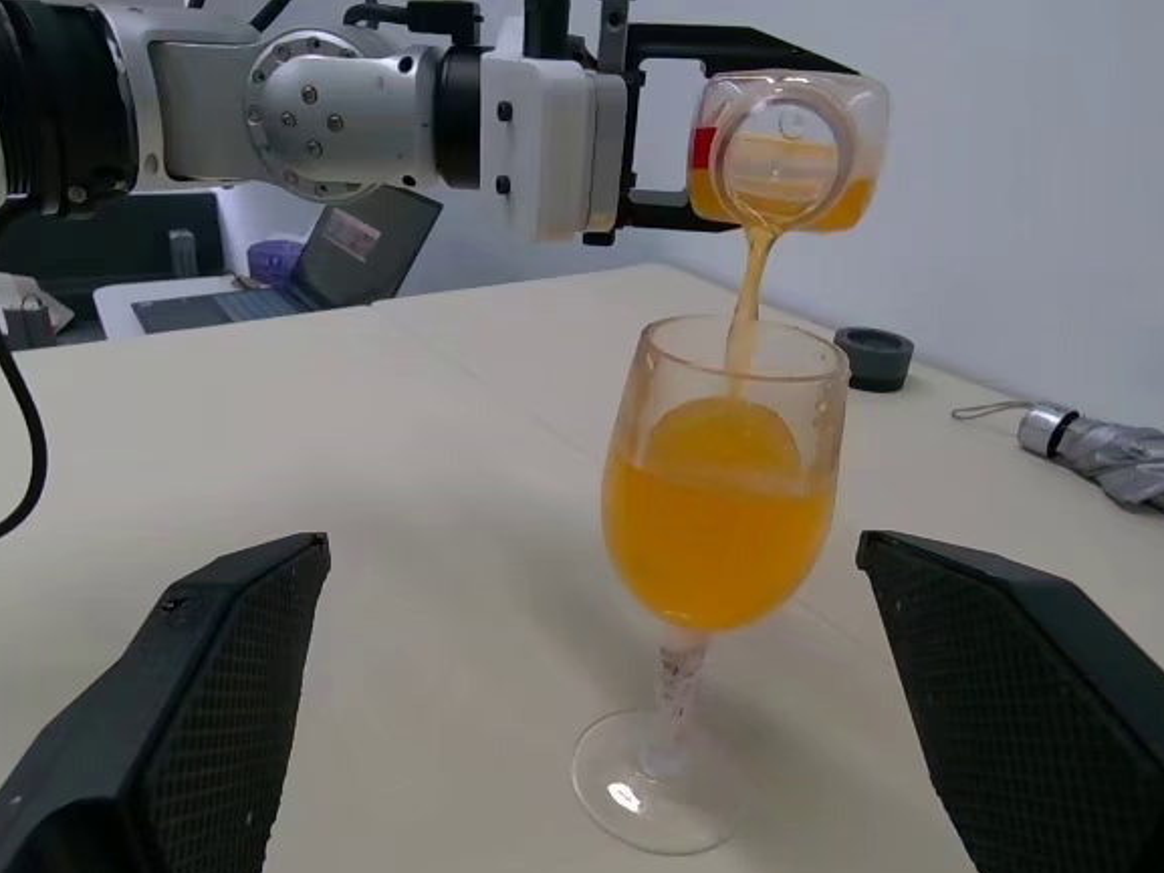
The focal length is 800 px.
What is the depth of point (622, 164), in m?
0.245
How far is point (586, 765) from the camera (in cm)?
30.6
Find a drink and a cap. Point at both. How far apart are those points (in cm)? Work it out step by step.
Drink: at (719, 513), depth ≈ 22.8 cm
Cap: at (880, 355), depth ≈ 64.5 cm
Difference across the image ≈ 26.8 cm
Depth difference = 64.5 - 22.8 = 41.7 cm
Straight-line distance = √(difference across the image² + depth difference²) = √(26.8² + 41.7²) = 49.6 cm
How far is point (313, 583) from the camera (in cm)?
9.9
